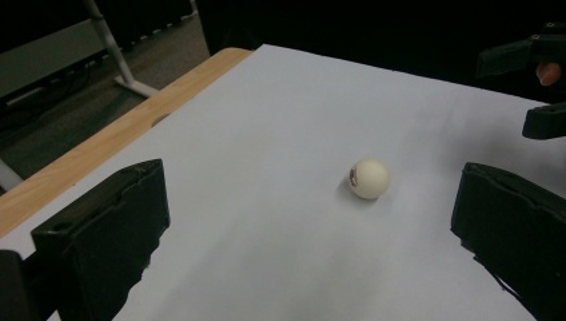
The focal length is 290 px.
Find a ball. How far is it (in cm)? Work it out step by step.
Position in the image: (369, 178)
Endpoints: (349, 179), (389, 179)
Size in pixels = 389 - 349 = 40 px
Real size ≈ 3.8 cm
Depth = focal length * real size / size in pixels = 290 * 3.8 / 40 = 27.6 cm
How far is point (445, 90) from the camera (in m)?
0.418
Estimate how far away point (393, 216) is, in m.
0.282
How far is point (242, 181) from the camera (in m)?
0.326
